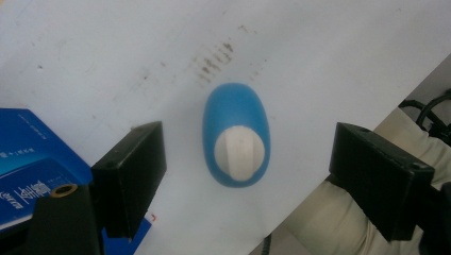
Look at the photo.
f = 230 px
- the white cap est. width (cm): 3
